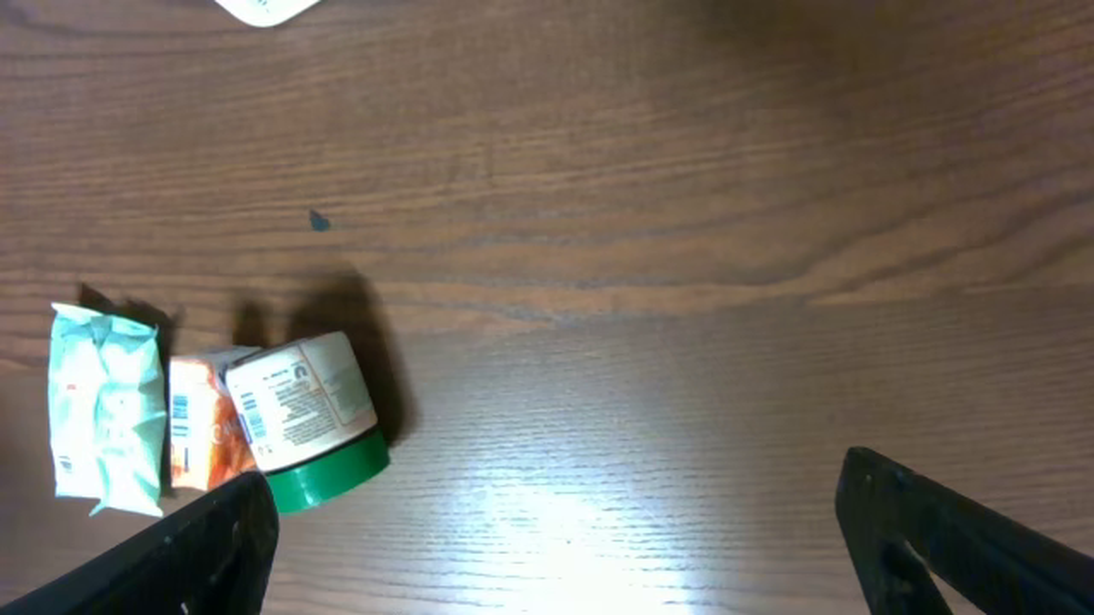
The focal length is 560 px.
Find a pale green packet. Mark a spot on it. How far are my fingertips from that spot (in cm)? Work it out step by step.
Where the fingertips would meet: pixel (540, 508), depth: about 9.5 cm
Pale green packet: pixel (108, 412), depth: about 34.5 cm
Forward = object depth - fingertip depth = 34.5 - 9.5 = 25.0 cm
Right of the fingertips: about -27.2 cm
Down from the fingertips: about 3.3 cm
Total distance = sqrt(forward^2 + right^2 + down^2) = sqrt(25.0^2 + (-27.2)^2 + 3.3^2) = 37.1 cm
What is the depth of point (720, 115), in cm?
30.1
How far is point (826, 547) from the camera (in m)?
0.305
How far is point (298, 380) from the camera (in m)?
0.281
